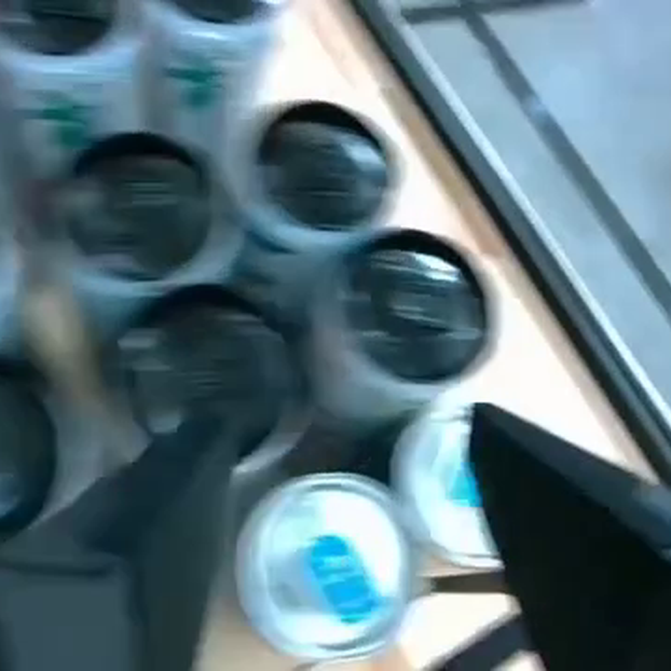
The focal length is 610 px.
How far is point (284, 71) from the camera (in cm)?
48.8
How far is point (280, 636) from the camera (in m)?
0.163
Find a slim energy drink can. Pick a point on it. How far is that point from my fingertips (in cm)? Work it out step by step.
Where the fingertips would meet: at (363, 437), depth ~ 10.9 cm
Slim energy drink can: at (325, 558), depth ~ 17.4 cm
Forward = object depth - fingertip depth = 17.4 - 10.9 = 6.5 cm
Right of the fingertips ~ -0.5 cm
Down from the fingertips ~ 4.6 cm
Distance = sqrt(forward**2 + right**2 + down**2) = sqrt(6.5**2 + (-0.5)**2 + 4.6**2) = 8.0 cm
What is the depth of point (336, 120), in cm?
21.4
